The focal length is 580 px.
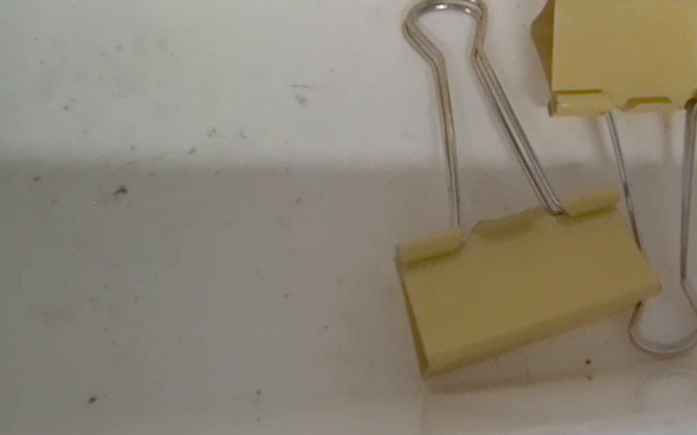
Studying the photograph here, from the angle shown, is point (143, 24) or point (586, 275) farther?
point (143, 24)

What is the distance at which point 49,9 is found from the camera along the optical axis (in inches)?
5.42

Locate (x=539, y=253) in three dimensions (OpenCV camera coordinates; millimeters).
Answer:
(41, 7, 120)

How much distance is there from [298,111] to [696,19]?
9.2 cm

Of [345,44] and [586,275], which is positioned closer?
[586,275]

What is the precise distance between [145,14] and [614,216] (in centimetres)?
10.9

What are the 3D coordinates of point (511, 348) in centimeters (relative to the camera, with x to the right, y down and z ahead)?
(3.3, 2.5, 11.3)

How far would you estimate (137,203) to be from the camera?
0.131 metres

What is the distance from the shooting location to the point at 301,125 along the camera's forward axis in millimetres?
133

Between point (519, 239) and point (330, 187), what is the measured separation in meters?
0.042

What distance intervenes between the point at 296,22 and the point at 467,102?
4.2cm

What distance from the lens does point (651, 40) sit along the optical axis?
118 mm

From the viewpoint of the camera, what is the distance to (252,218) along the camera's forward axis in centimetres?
13.0

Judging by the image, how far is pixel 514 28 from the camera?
135 mm

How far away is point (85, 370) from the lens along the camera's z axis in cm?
12.6

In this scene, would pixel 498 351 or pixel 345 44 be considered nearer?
pixel 498 351

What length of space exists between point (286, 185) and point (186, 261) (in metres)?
0.024

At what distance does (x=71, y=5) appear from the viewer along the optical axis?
138mm

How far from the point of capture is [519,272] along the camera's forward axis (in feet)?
0.387

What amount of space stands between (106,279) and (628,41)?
11.7cm

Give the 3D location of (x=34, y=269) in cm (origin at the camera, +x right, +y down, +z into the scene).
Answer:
(-5.5, 0.9, 12.9)
